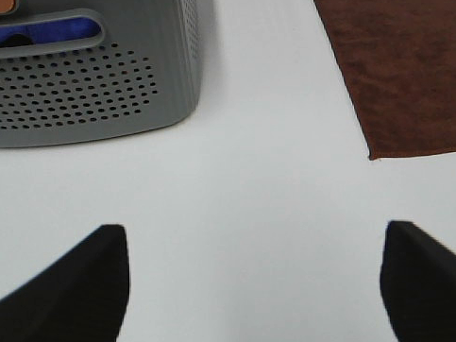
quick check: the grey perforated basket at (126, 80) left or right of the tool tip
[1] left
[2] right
[1]
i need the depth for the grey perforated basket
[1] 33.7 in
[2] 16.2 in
[2]
